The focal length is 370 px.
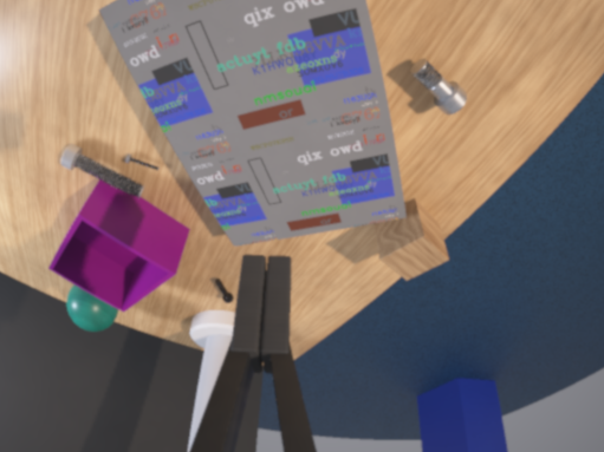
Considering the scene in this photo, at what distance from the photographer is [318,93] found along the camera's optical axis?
183 mm

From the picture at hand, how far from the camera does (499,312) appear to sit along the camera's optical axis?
1817mm

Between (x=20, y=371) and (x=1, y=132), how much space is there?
0.405m

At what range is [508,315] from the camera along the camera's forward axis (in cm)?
185.5

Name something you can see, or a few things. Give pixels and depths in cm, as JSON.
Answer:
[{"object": "bolt", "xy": [440, 87], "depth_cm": 18.3}, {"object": "block", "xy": [411, 242], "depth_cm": 24.5}, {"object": "book", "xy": [268, 84], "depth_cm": 18.0}, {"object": "tray", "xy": [112, 261], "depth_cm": 34.2}]

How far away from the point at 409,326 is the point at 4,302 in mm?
1840

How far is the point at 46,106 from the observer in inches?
8.44

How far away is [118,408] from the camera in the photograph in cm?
47.9

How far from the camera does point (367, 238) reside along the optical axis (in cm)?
30.1

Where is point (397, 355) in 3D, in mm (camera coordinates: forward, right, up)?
(2221, 603, -840)

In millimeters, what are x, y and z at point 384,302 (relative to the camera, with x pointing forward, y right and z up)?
(1720, 393, -372)

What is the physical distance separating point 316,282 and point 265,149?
175 mm

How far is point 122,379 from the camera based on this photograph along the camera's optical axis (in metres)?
0.510

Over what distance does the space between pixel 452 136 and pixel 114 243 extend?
11.93 inches

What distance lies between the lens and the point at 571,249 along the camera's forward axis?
141.3 cm
